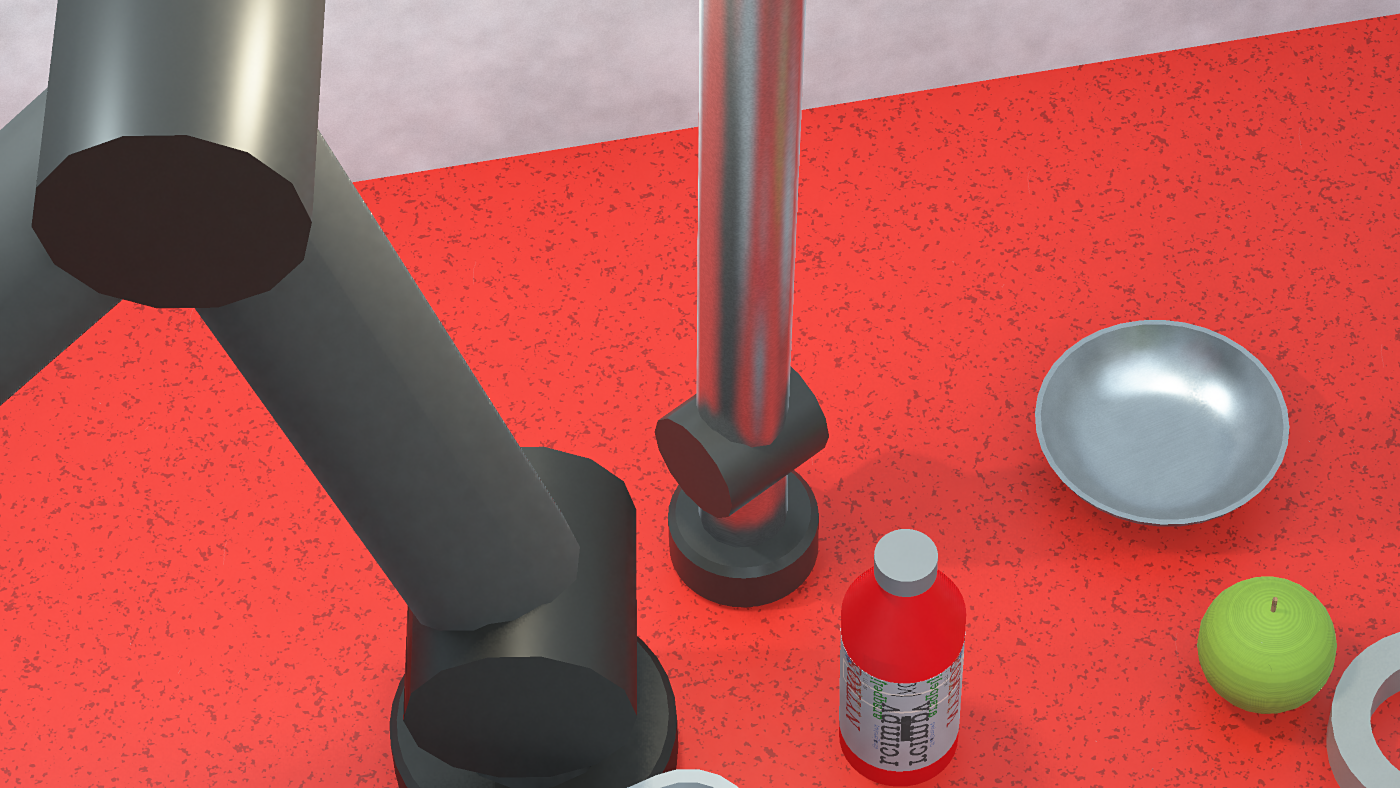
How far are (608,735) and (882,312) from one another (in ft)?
1.252

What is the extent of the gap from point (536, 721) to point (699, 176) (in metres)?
0.269

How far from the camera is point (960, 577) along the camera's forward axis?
1994mm

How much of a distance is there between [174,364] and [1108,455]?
0.507 meters

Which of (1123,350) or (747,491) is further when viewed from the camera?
(1123,350)

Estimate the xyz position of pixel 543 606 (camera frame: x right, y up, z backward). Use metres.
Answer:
(-0.072, -0.098, -1.770)

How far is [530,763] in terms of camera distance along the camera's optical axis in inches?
72.03

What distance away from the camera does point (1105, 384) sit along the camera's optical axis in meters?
2.052

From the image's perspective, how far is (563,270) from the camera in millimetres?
2120

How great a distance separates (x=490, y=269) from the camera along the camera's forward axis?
2121 millimetres

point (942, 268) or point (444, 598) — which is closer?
point (444, 598)

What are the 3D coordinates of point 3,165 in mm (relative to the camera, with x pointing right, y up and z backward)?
(-276, 91, -1524)

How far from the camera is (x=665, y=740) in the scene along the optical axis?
1.898m

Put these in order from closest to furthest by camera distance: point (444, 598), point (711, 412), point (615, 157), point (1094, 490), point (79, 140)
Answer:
1. point (79, 140)
2. point (444, 598)
3. point (711, 412)
4. point (1094, 490)
5. point (615, 157)

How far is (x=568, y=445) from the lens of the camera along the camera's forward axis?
6.722ft

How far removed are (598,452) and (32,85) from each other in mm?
360

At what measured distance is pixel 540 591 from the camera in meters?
1.765

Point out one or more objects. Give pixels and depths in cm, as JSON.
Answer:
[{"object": "bowl", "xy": [1162, 422], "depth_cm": 204.5}]
